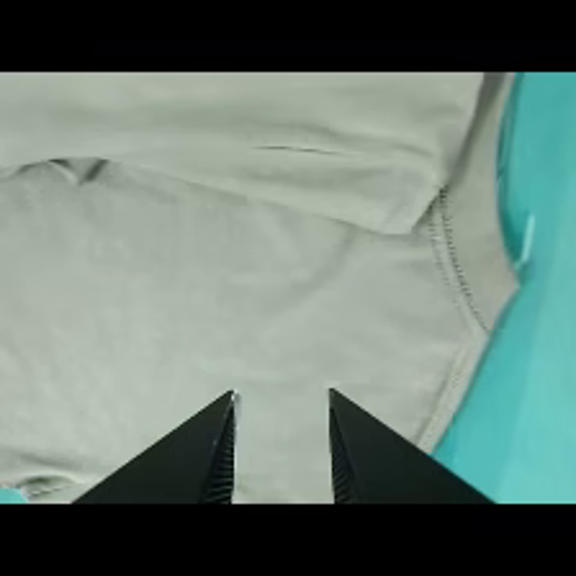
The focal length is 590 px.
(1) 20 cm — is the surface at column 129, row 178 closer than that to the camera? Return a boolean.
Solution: False
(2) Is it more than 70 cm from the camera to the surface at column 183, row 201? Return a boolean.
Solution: False
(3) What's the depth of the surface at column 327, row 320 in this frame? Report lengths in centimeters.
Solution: 32.3 cm
